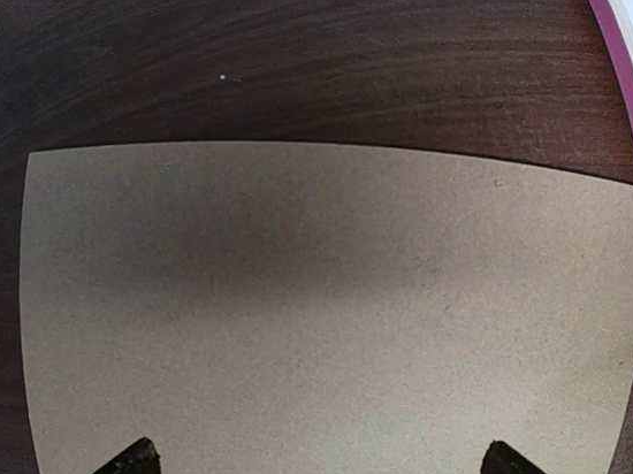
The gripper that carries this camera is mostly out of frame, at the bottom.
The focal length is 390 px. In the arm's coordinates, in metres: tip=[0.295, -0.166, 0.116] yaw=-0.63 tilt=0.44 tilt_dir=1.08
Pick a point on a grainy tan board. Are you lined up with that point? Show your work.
Grainy tan board: pixel (321, 320)
Going straight down, the gripper lands at: (334, 372)
Error right in the picture ≈ -0.007 m
Error up in the picture ≈ 0.028 m
Picture right, in the arm's axes = (cos(yaw), sin(yaw)) = (cos(-0.63), sin(-0.63)) = (0.808, -0.589)
Picture up, in the arm's axes = (-sin(yaw), cos(yaw)) = (0.589, 0.808)
Move = error right × picture right + error up × picture up = -0.007 × (0.808, -0.589) + 0.028 × (0.589, 0.808) = (0.011, 0.027) m
Goal = tip + move = (0.295, -0.166) + (0.011, 0.027) = (0.306, -0.139) m
Distance to move = √(0.011² + 0.027²) = 0.029 m
Lined up (within 0.02 m)? 0.029 ≥ 0.02, so no
